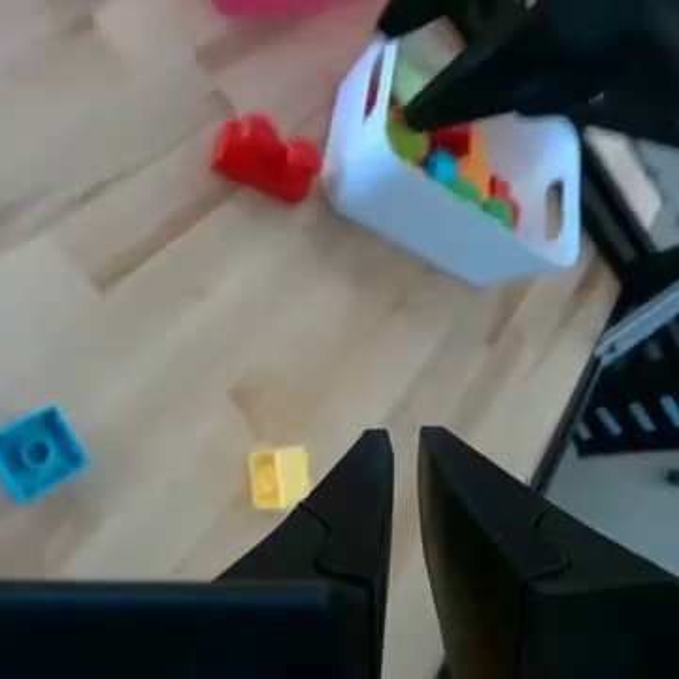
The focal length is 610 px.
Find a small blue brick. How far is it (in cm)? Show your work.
Location: (34, 451)
Endpoints: (16, 421), (55, 486)
Span in pixels = sqrt((55 - 16)^2 + (486 - 421)^2) = 76 px
Physical span ≈ 3.4 cm
Distance = focal length * physical span / span in pixels = 610 * 3.4 / 76 = 27.3 cm
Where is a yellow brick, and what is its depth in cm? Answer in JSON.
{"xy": [278, 463], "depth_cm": 33.2}
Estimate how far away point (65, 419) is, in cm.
28.0
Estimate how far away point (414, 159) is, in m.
0.422
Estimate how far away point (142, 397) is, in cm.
32.6
